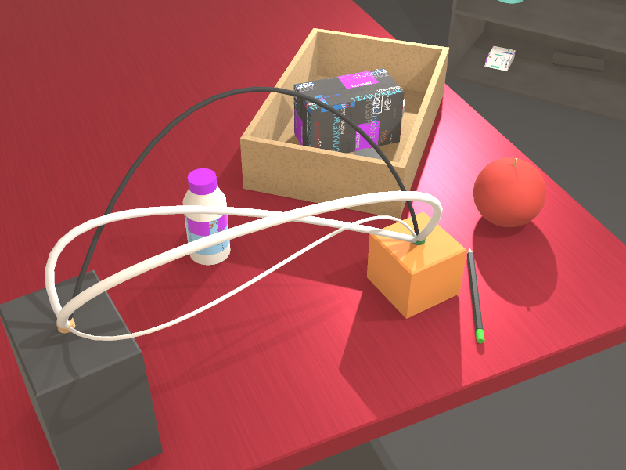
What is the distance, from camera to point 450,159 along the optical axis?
3.442 feet

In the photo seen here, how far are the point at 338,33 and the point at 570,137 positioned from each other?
3.957 ft

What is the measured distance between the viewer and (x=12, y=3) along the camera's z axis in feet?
4.584

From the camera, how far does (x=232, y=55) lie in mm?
1260

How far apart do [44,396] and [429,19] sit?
2.340 meters

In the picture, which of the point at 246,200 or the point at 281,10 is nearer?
the point at 246,200

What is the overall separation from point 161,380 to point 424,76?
0.615 meters

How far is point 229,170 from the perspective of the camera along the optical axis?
1.029 meters

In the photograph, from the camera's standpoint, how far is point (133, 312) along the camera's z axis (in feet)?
2.754

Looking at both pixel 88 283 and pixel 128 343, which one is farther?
pixel 88 283

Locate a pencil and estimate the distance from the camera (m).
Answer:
[475, 298], 0.846 m

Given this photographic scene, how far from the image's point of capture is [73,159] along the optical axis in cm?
104.6

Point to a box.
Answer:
[355,101]

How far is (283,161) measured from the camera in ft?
3.128

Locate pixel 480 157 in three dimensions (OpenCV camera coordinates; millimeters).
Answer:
(221, -102, 1052)

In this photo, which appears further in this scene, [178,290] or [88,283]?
[178,290]

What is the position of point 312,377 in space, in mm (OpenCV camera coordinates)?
(0, 138, 775)

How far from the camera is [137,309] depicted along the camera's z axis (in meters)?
0.843

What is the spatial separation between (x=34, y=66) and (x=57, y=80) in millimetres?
60
